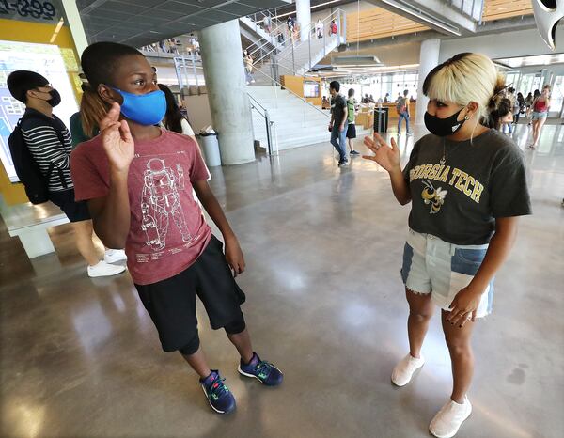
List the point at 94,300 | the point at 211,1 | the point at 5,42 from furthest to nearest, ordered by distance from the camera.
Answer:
the point at 211,1 → the point at 5,42 → the point at 94,300

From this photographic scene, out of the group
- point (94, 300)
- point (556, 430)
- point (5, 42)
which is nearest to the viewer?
point (556, 430)

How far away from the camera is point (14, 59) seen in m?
3.22

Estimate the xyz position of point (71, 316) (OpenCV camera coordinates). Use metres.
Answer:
(-1.64, 0.76, 2.29)

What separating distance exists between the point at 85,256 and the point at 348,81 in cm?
2170

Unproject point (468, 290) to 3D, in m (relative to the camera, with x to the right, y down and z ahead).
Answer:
(0.67, 0.26, 1.06)

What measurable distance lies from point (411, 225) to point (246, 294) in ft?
5.05

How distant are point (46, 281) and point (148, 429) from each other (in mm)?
2071

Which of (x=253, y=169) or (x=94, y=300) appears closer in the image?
(x=94, y=300)

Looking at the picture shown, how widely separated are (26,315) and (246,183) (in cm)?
382

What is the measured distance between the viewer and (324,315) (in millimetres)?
2141

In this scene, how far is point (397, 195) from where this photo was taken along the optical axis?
4.66 ft

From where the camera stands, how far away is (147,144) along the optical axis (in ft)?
3.60

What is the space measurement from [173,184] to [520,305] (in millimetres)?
2458

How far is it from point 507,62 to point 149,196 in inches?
842

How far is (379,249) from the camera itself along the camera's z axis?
300 centimetres

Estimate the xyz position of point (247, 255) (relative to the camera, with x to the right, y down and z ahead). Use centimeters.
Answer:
(-35, 37, 303)

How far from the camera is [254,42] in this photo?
46.7 ft

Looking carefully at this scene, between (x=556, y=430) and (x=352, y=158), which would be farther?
(x=352, y=158)

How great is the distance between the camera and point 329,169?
6.26m

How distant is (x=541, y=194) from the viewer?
4.23 meters

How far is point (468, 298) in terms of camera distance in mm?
1055

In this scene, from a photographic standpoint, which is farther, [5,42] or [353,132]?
[353,132]
